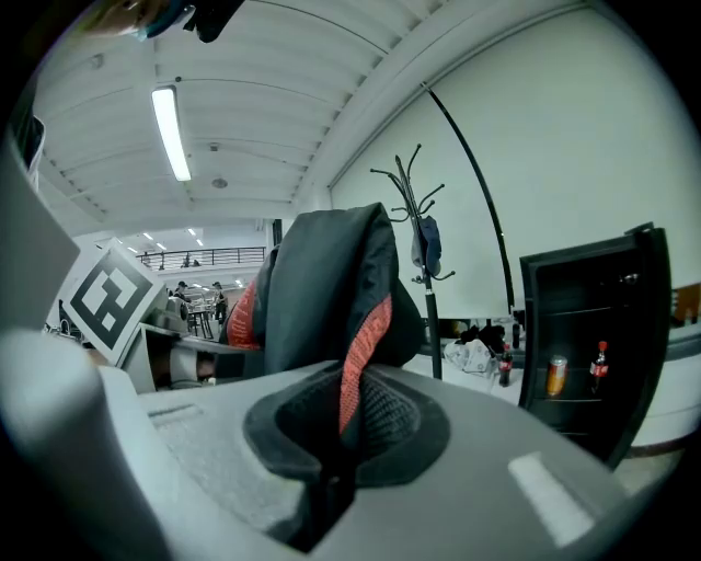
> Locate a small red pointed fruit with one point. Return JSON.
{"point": null}
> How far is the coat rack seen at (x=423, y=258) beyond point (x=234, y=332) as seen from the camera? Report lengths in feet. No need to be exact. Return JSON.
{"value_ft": 2}
